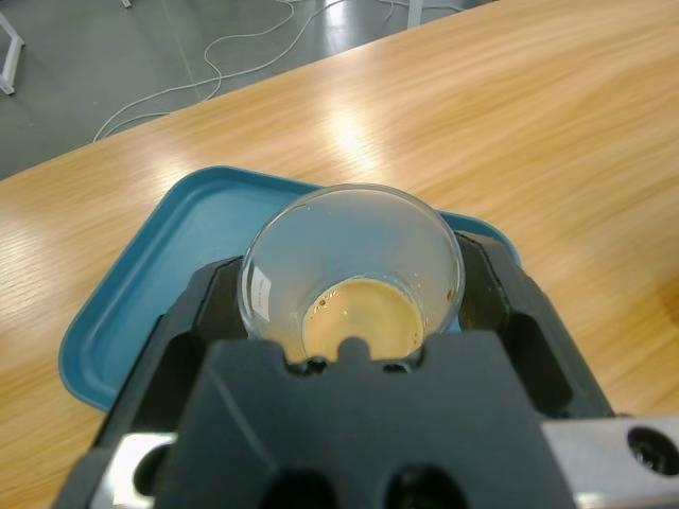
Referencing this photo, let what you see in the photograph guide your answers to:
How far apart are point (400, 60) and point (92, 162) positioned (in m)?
0.29

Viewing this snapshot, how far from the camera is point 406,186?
0.23m

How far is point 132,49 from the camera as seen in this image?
1844 millimetres

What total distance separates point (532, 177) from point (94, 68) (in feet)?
8.24

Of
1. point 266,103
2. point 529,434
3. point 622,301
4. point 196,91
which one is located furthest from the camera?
point 196,91

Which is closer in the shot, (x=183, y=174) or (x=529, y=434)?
(x=529, y=434)

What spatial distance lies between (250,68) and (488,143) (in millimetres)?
1819

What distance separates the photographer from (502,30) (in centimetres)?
30.5

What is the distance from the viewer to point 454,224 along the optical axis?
7.86 inches

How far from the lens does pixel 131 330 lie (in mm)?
191

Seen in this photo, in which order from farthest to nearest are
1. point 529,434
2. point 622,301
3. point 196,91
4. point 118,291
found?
point 196,91 → point 118,291 → point 622,301 → point 529,434

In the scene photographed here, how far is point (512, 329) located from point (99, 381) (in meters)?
0.21

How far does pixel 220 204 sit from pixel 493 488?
0.23 m

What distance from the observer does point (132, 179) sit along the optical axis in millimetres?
251

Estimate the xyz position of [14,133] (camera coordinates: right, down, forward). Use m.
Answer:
(-1.749, -0.747, 1.586)

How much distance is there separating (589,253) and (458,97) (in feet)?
0.54

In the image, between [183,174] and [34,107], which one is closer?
[183,174]

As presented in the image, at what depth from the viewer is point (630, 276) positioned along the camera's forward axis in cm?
18.1

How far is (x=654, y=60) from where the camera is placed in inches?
10.61

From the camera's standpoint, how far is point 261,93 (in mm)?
288

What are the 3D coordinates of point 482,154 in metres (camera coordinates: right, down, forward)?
(0.101, -0.090, 0.234)

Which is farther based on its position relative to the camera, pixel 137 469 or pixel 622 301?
pixel 622 301

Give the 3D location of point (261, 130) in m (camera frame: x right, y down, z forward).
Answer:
(-0.072, -0.121, 0.265)
